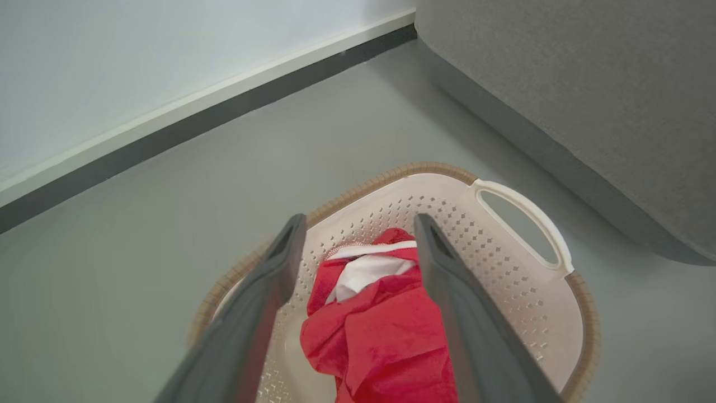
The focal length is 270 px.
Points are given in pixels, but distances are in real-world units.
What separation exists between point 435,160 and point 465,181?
0.18 m

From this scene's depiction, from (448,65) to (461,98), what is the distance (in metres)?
0.06

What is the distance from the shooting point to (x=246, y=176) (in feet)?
1.37

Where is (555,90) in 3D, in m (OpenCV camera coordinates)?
(0.229, -0.146, 0.311)

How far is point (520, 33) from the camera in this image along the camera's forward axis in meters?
0.31

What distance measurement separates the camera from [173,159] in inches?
16.74

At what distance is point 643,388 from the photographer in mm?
313

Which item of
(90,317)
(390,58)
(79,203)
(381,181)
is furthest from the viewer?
(390,58)

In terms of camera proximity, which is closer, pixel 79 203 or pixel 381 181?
pixel 381 181

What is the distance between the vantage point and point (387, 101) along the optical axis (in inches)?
19.66

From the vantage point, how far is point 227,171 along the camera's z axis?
42.0cm

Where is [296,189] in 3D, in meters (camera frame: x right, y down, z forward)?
(-0.098, -0.038, 0.412)

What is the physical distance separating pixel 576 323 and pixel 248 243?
1.219ft

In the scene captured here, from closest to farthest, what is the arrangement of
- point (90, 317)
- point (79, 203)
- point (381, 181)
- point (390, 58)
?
1. point (381, 181)
2. point (90, 317)
3. point (79, 203)
4. point (390, 58)

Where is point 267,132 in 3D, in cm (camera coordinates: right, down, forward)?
(-15.9, -13.9, 45.6)

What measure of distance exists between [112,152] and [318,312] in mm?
397

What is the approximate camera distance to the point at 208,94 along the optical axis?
1.318 ft

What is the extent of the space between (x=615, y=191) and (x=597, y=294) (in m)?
0.15

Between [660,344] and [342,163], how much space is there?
51.0 centimetres

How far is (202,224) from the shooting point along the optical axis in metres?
0.38

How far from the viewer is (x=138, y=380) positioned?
0.29 m

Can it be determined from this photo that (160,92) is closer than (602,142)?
No
